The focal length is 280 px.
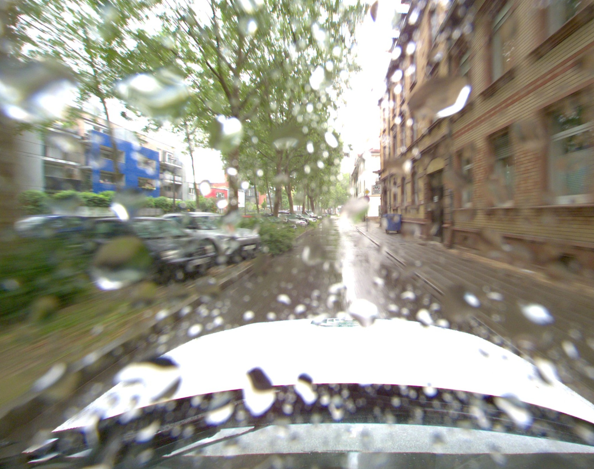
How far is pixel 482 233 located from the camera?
25.9ft

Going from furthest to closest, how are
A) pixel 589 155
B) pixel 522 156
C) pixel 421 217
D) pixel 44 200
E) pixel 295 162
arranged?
pixel 295 162 → pixel 44 200 → pixel 421 217 → pixel 522 156 → pixel 589 155

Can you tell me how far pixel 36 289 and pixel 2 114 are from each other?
248cm

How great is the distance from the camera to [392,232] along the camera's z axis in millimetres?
18544

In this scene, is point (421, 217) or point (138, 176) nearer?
point (421, 217)

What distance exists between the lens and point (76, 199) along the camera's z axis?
88.9 feet

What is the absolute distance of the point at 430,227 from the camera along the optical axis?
12809 mm

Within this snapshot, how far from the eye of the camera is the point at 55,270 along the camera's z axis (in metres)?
4.79

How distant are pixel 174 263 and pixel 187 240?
22.1 inches

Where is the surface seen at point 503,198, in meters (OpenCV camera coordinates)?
(5.91, -1.02, 7.39)

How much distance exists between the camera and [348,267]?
25.3ft

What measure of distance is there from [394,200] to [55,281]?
19.4 meters

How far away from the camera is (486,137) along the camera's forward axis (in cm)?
749

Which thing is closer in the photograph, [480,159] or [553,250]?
[553,250]

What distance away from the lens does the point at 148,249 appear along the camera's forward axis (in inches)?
262

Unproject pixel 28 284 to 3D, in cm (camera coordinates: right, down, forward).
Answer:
(-362, 65, 444)

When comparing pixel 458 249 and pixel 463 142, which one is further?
pixel 458 249

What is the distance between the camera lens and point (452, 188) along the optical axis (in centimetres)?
959

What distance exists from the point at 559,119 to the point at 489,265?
3.58 m

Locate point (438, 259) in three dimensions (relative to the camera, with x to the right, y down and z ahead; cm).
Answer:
(421, 73, 797)

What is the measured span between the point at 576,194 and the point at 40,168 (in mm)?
35996

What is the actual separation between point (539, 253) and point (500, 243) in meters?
1.60

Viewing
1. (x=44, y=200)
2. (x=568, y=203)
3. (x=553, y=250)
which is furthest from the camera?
(x=44, y=200)
